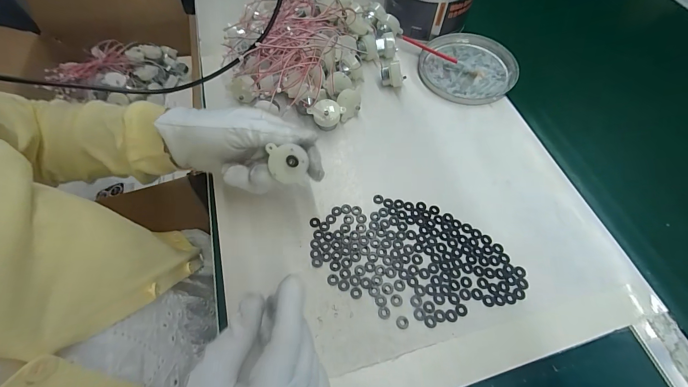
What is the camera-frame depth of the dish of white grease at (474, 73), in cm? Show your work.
Edge pixels: (417, 68), (519, 68)
Real size parallel to the image plane ≈ 14.3 cm
Size in pixels = 519 - 417 = 102 px
Focal length ≈ 300 px
Depth = focal length × real size / size in pixels = 300 × 14.3 / 102 = 42.1 cm
